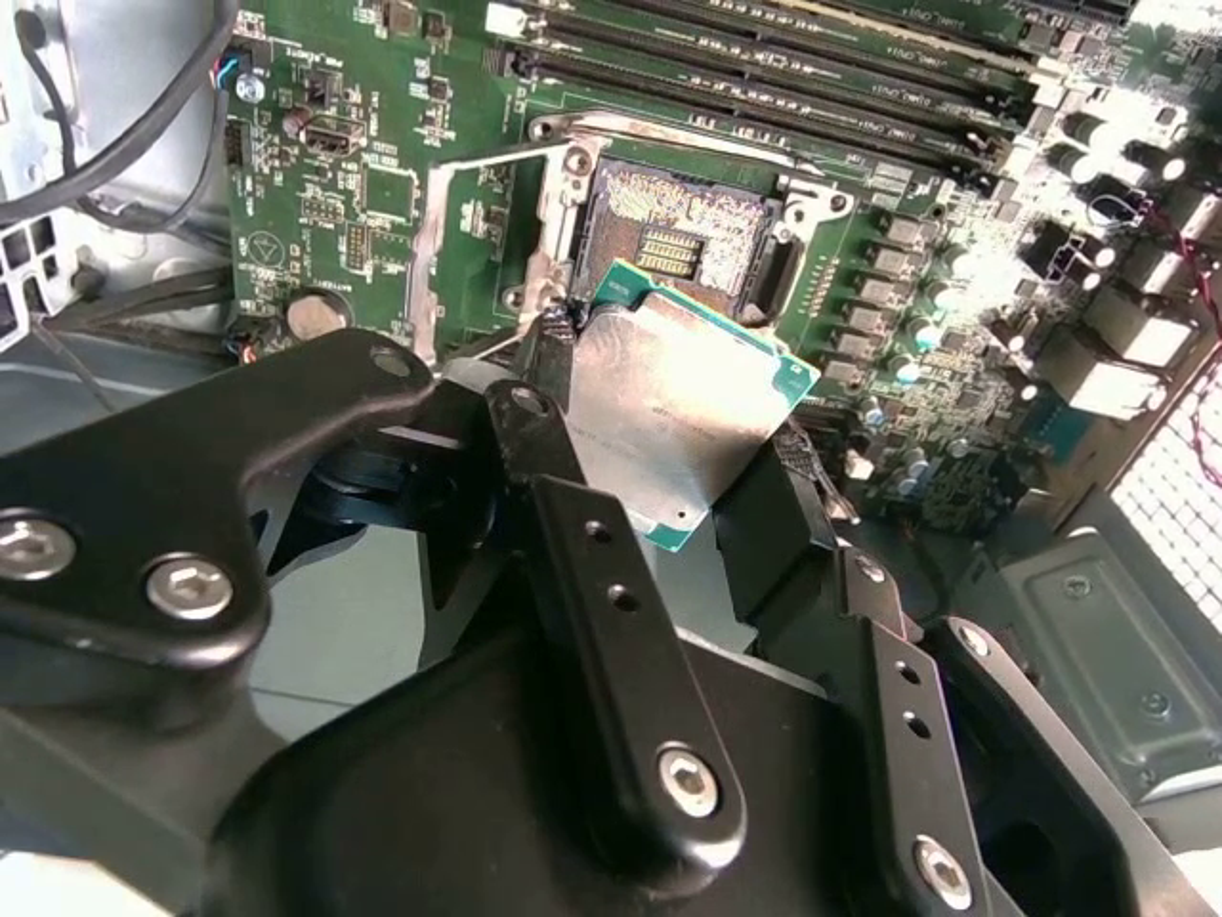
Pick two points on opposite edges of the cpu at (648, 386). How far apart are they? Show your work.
Actual size ≈ 4.1 cm
Edges: (580, 331), (746, 466)
Size in pixels = √((746 − 580)² + (466 − 331)²) = 214 px
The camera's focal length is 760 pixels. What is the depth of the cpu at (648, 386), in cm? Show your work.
Distance = focal length × actual size / size in pixels = 760 × 4.1 / 214 = 14.6 cm
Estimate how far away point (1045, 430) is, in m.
0.28
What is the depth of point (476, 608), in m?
0.10
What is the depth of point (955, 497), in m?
0.30
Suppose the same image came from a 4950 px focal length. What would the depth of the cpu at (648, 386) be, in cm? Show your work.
Distance = focal length × actual size / size in pixels = 4950 × 4.1 / 214 = 94.8 cm
